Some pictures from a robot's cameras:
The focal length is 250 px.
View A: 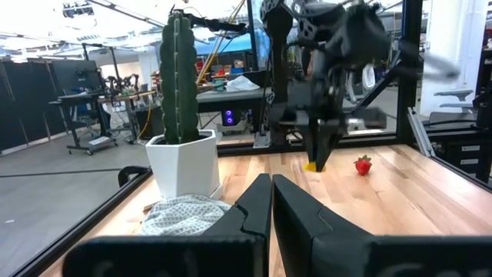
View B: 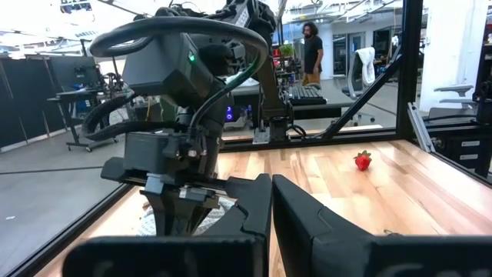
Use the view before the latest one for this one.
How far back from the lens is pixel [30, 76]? 352.3 centimetres or so.
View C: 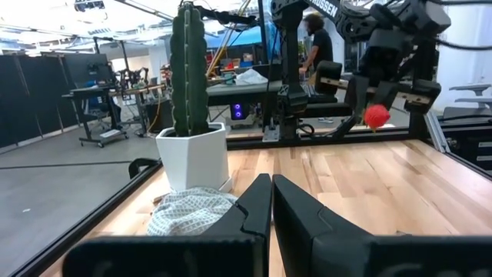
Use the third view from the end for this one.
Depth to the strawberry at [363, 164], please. 56.1 centimetres.
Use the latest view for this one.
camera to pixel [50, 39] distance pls Pixel [50, 39] sits about 399.1 centimetres away.
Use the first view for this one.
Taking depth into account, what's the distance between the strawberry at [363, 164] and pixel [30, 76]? Around 459.8 centimetres.
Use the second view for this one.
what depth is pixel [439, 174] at It's 50.5 centimetres away.
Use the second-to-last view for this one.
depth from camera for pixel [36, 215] I'd say 193.3 centimetres.
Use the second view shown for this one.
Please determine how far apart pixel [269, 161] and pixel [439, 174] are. Approximately 37.2 centimetres.
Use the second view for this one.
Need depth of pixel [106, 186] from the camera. Close to 227.5 centimetres.
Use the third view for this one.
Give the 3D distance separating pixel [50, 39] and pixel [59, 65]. It comes to 67.1 centimetres.
